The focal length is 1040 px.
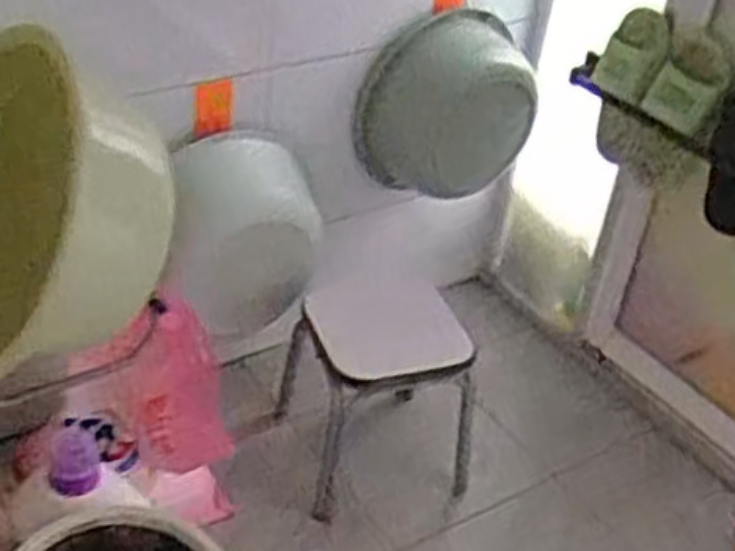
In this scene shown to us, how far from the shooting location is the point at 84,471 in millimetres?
1178

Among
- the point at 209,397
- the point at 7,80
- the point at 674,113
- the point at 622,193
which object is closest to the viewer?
the point at 7,80

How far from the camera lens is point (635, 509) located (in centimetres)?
159.6

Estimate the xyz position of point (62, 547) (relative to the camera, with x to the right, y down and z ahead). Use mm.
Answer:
(-327, 292, 1099)

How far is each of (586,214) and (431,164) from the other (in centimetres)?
29.1

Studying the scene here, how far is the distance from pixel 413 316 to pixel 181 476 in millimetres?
583

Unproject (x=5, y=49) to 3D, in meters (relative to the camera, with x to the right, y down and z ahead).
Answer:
(-0.376, -0.235, 1.057)

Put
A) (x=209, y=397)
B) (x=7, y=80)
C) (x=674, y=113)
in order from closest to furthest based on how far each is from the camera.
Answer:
(x=7, y=80), (x=209, y=397), (x=674, y=113)

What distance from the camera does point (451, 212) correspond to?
1.773 m

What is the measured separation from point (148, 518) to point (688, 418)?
3.042 ft

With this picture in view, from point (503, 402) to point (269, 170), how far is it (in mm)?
599

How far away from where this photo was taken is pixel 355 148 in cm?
159.2

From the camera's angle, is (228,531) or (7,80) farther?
(228,531)

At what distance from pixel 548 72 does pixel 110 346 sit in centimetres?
86.6

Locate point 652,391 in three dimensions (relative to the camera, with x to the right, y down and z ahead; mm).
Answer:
(467, 191, 1740)

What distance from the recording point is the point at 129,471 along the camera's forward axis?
1.341 meters

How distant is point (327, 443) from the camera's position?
1.539m

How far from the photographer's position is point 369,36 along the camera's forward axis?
1.510 m

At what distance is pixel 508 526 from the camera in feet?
5.101

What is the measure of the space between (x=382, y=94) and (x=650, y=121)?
1.273 feet

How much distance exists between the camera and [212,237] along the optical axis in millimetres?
1441

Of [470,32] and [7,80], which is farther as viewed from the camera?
[470,32]

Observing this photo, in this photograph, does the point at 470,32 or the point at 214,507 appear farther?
the point at 470,32
